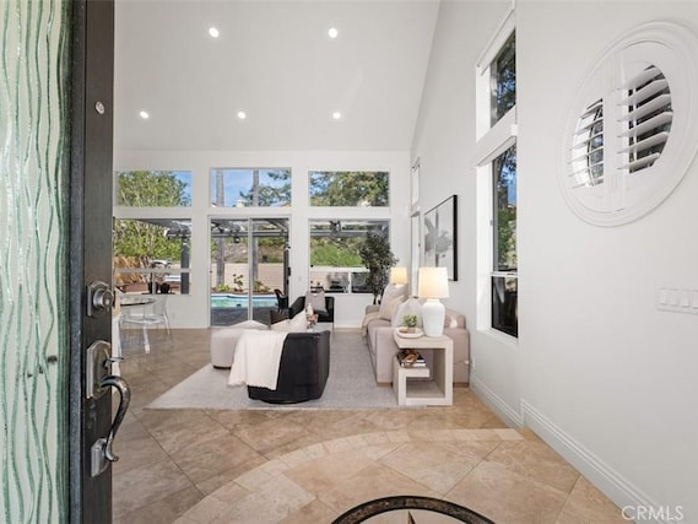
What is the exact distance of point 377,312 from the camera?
19.9 feet

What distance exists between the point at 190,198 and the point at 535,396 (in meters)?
6.97

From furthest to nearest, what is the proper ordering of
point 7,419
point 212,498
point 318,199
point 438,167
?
1. point 318,199
2. point 438,167
3. point 212,498
4. point 7,419

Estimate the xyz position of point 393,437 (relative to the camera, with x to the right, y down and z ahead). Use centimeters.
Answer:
(27, 105, 211)

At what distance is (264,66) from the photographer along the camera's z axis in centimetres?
581

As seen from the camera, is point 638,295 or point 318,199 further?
point 318,199

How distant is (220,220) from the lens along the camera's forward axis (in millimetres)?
7320

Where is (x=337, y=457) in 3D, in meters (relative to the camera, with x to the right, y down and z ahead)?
(-0.06, 1.06, 1.93)

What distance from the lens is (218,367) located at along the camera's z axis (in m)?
4.39

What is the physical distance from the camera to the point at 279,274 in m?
7.35

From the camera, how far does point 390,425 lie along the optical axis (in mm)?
2869

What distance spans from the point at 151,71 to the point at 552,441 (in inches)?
283

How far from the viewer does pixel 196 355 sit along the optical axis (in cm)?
513

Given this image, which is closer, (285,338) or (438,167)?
(285,338)

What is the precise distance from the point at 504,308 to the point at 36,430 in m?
3.28

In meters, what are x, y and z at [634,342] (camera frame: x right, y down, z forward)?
(1.28, 0.36, 1.56)

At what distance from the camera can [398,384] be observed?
10.9ft

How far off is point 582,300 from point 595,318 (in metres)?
0.14

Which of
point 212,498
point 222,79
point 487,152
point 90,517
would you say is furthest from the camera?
point 222,79

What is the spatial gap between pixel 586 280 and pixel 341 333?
513 centimetres

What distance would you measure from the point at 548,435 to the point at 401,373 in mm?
1367

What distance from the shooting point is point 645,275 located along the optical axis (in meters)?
1.51

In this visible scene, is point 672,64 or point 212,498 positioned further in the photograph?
point 212,498
